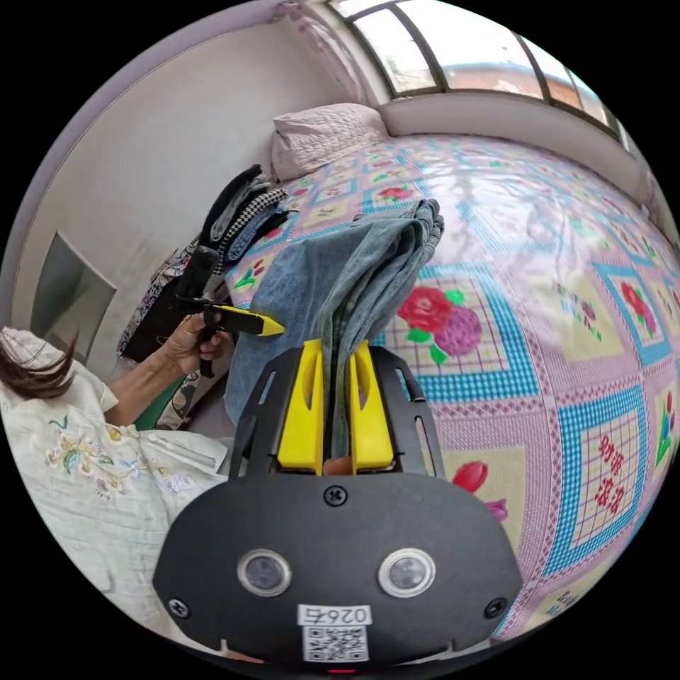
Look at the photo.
Distance to the spot at pixel x=356, y=193 exceeds distance to the spot at pixel x=495, y=360 by how much? Use a full sentence. Along the optical axis, the spot at pixel x=356, y=193 is offset behind the spot at pixel x=495, y=360 by 41.0 cm.
From the camera, how far is the spot at pixel x=224, y=267? Use a full sentence. The distance between the lens and the spot at pixel x=224, y=267 is 75.4 cm.
At what distance from the camera does the spot at pixel x=234, y=265 appear? Use a full sentence. The camera is separated from the spot at pixel x=234, y=265 by 74.1 cm.
Find the real distance, not the image one, between the spot at pixel x=356, y=193 and the spot at pixel x=288, y=183. Use a full sentence. Measured point to point, the spot at pixel x=356, y=193 and the spot at pixel x=288, y=183 are 93.3 cm apart.
How far off is the spot at pixel x=177, y=254 from whoever took this picture? Use a full sentence. The spot at pixel x=177, y=254 lies at roughly 130.9 cm from the camera.
Which lies at the greater depth: the spot at pixel x=288, y=183 or the spot at pixel x=247, y=210? Use a full sentence. Of the spot at pixel x=288, y=183 and the spot at pixel x=247, y=210, the one farther from the camera is the spot at pixel x=288, y=183.
distance the spot at pixel x=247, y=210 and the spot at pixel x=224, y=267
Use a full sentence. The spot at pixel x=247, y=210 and the spot at pixel x=224, y=267 sit about 26.2 cm from each other.
I'd like to know the distance between the spot at pixel x=234, y=265 and the spot at pixel x=177, y=254. Use a full sentence. A string stretched from the spot at pixel x=234, y=265 to the spot at pixel x=177, y=254 would measure 122.9 cm.
